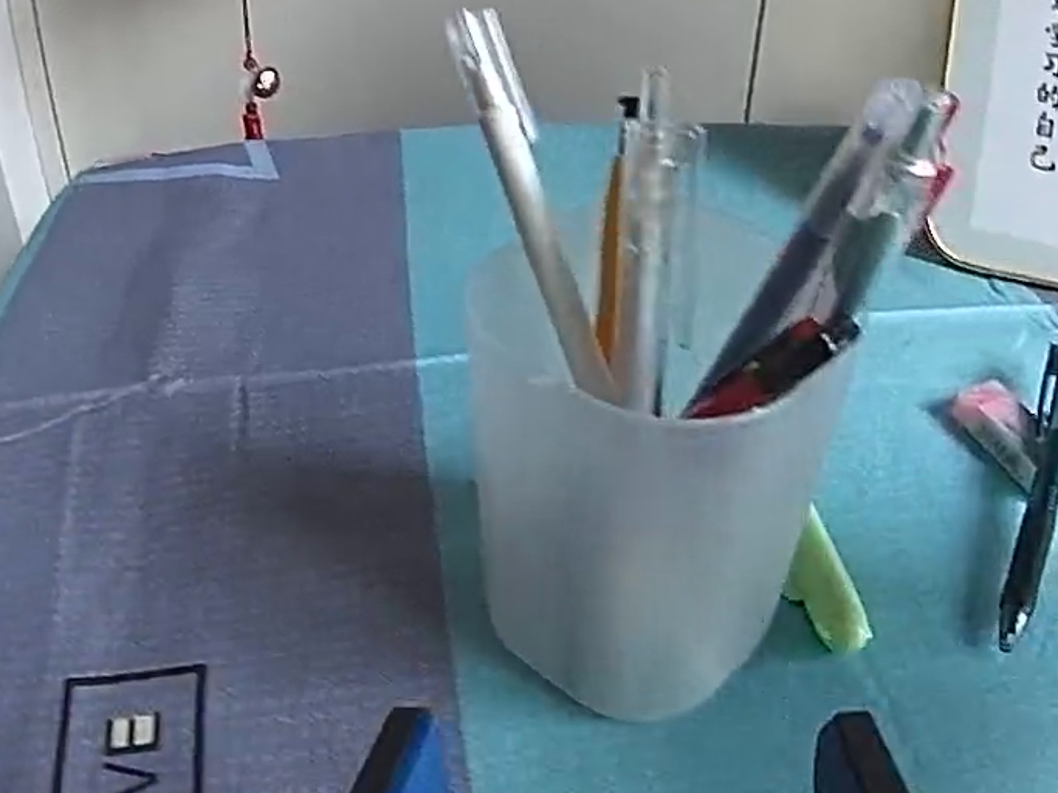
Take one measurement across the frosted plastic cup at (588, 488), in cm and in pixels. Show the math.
Real size ≈ 6.7 cm
Edges: (476, 454), (793, 550)
Size in the image = √((793 − 476)² + (550 − 454)²) = 331 px
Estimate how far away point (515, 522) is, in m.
0.188
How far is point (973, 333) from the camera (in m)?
0.340
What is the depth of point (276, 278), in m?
0.332
